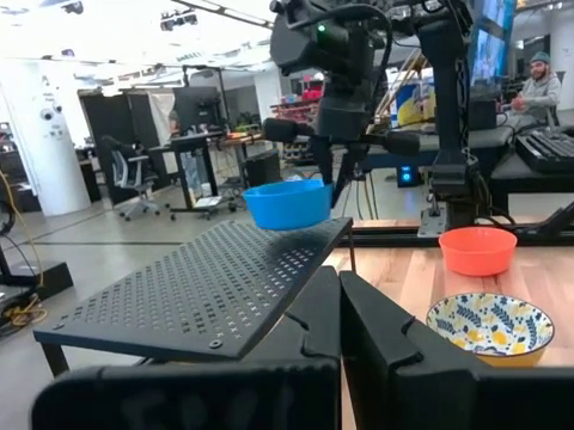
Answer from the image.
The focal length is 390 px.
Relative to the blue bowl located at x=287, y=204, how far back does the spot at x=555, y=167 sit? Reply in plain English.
Just about 0.7 ft.
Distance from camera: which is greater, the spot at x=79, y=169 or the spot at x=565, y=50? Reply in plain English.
I think the spot at x=79, y=169.
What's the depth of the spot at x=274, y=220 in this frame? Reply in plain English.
The camera is 1.6 ft from the spot at x=274, y=220.
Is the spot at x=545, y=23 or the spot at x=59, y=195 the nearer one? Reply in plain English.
The spot at x=545, y=23, I think.
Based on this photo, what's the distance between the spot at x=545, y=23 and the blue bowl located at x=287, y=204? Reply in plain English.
Estimated: 14.8 ft.
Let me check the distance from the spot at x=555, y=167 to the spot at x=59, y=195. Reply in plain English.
Best guess: 15.9 ft.
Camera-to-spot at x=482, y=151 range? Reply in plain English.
It's about 2.8 ft away.
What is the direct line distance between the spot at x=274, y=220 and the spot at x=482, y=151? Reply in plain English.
1.9 ft or so.
